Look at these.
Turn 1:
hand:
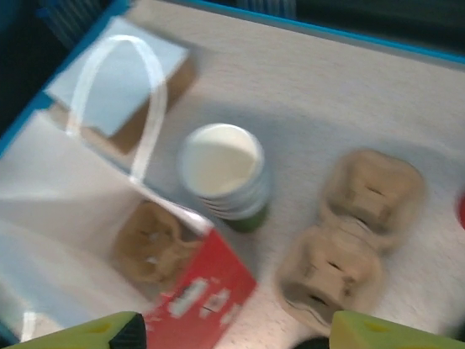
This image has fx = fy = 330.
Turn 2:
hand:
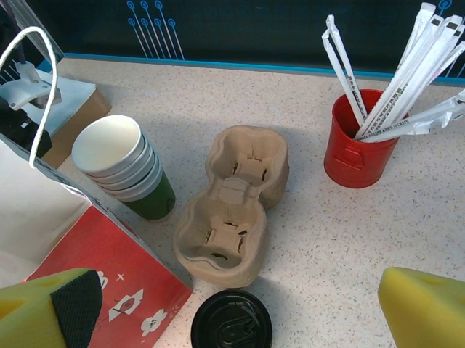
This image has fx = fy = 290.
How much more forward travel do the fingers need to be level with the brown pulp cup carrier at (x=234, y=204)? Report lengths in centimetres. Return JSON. {"value_cm": 23.3}
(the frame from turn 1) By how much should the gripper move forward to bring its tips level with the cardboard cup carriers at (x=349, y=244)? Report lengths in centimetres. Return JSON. {"value_cm": 23.2}
